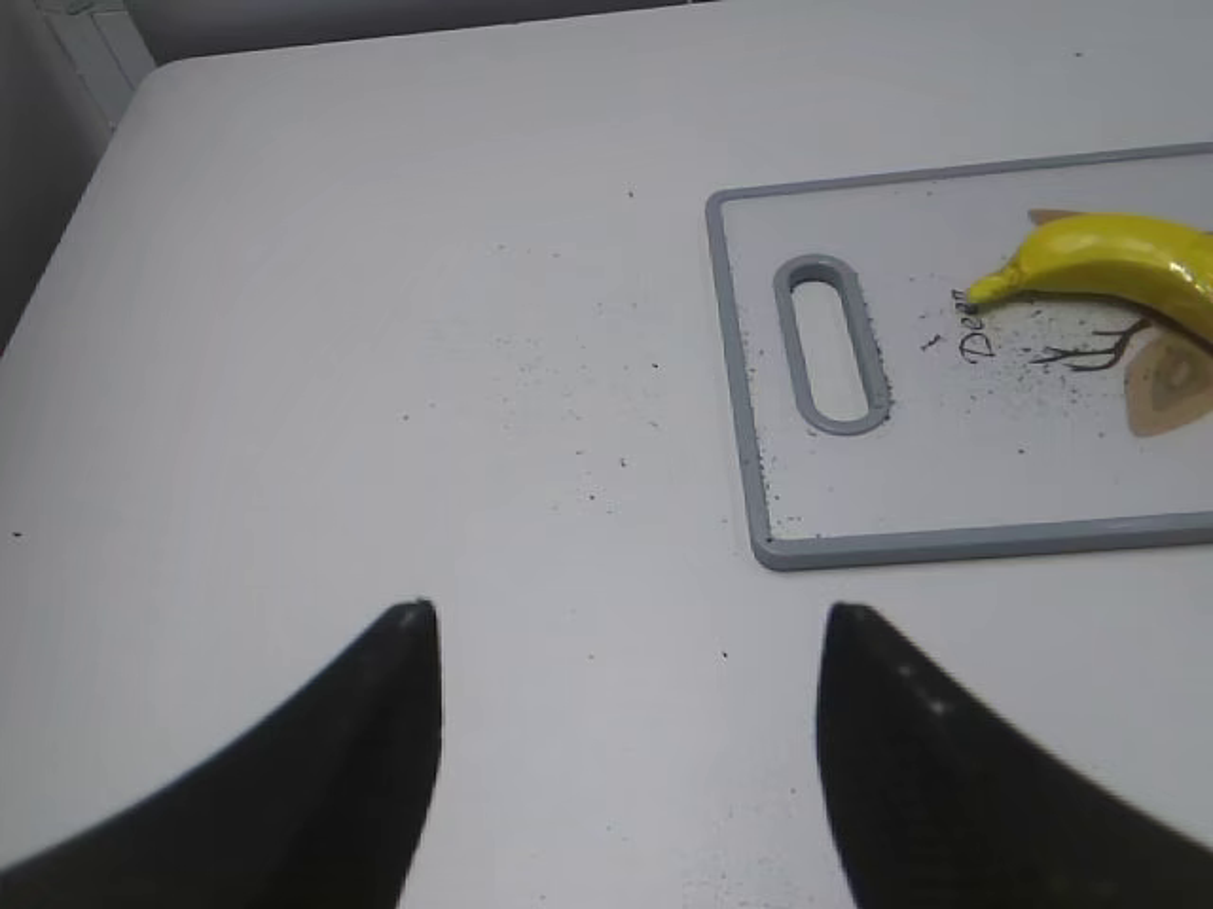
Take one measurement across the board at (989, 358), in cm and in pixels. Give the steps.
Actual span ≈ 17.8 cm
Opposite edges: (729, 379), (1139, 347)
Apparent span = √((1139 - 729)² + (379 - 347)²) = 411 px
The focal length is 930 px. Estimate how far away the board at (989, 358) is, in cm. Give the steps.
Distance from the camera = focal length × actual span / apparent span = 930 × 17.8 / 411 = 40.3 cm
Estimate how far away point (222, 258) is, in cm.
51.1
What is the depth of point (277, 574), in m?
0.38
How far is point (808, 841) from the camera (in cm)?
30.4
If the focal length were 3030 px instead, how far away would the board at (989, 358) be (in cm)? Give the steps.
Distance from the camera = focal length × actual span / apparent span = 3030 × 17.8 / 411 = 131.2 cm
